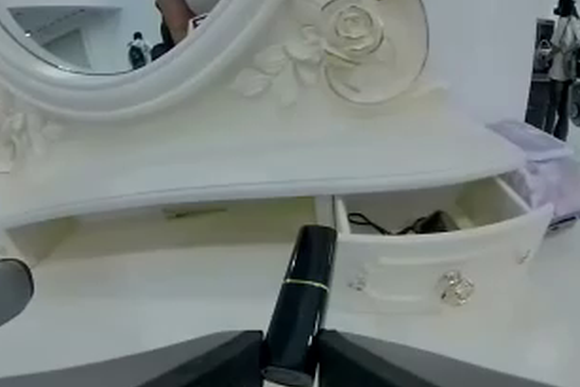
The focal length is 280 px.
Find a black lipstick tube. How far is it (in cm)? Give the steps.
Position in the image: (299, 289)
Opposite edges: (284, 386), (312, 226)
Span in the image = sqrt((312 - 284)**2 + (386 - 226)**2) = 162 px
Actual span ~ 7.2 cm
Depth = focal length * actual span / span in the image = 280 * 7.2 / 162 = 12.4 cm
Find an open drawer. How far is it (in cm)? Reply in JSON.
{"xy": [446, 263], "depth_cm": 17.0}
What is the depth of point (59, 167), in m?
0.338
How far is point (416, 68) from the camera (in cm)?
27.6
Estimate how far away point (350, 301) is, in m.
0.199
